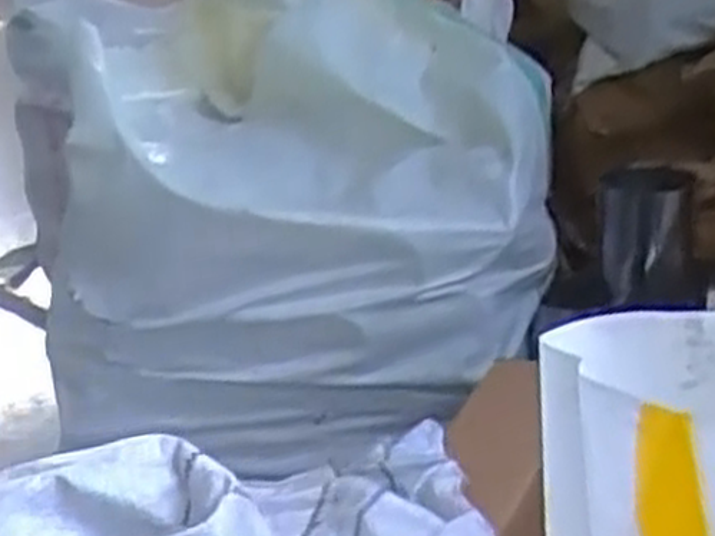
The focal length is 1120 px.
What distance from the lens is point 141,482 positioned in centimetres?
55.1

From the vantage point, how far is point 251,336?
116.0 centimetres

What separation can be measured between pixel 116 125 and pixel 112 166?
0.05 meters

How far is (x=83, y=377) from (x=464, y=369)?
0.43 meters

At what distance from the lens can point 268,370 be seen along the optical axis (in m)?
1.18

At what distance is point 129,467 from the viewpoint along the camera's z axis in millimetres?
558

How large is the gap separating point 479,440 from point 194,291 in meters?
0.33

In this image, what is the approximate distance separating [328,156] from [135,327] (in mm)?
277

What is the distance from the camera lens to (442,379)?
1166 millimetres

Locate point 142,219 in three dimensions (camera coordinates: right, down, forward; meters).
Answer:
(-0.221, -0.050, 1.142)

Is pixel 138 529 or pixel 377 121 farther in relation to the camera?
pixel 377 121

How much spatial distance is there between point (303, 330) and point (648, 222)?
537mm

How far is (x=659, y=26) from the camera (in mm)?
1580

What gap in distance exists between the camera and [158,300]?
1.17 meters

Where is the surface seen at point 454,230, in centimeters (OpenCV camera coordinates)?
(9.2, -3.6, 108.4)

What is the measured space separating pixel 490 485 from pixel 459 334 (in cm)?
16.4

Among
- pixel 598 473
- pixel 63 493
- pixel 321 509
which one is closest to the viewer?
pixel 598 473

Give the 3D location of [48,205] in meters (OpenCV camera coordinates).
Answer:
(-0.517, -0.105, 1.845)

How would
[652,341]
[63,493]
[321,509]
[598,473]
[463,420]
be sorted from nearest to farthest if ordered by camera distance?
[598,473] → [652,341] → [63,493] → [321,509] → [463,420]

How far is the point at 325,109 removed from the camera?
122.5 centimetres

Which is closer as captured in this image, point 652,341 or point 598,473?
point 598,473

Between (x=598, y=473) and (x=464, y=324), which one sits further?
(x=464, y=324)

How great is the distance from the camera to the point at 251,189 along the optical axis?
3.715 ft
